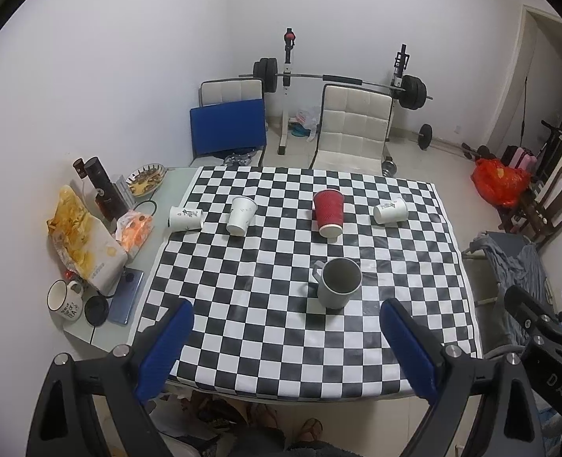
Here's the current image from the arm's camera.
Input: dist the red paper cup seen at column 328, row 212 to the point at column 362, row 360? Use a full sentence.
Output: As the crow flies, the red paper cup seen at column 328, row 212 to the point at column 362, row 360 is 13.6 inches.
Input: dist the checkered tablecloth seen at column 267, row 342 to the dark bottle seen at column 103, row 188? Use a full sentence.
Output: As the crow flies, the checkered tablecloth seen at column 267, row 342 to the dark bottle seen at column 103, row 188 is 21.9 inches.
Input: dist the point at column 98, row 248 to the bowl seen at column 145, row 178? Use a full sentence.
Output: As the crow flies, the point at column 98, row 248 to the bowl seen at column 145, row 178 is 14.5 inches.
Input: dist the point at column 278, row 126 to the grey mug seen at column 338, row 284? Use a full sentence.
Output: As the crow flies, the point at column 278, row 126 to the grey mug seen at column 338, row 284 is 84.1 inches.
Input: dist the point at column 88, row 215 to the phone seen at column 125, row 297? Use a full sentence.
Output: As the crow flies, the point at column 88, row 215 to the phone seen at column 125, row 297 is 8.8 inches.
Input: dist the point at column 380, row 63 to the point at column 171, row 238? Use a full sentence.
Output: As the crow flies, the point at column 380, row 63 to the point at column 171, row 238 is 87.5 inches.
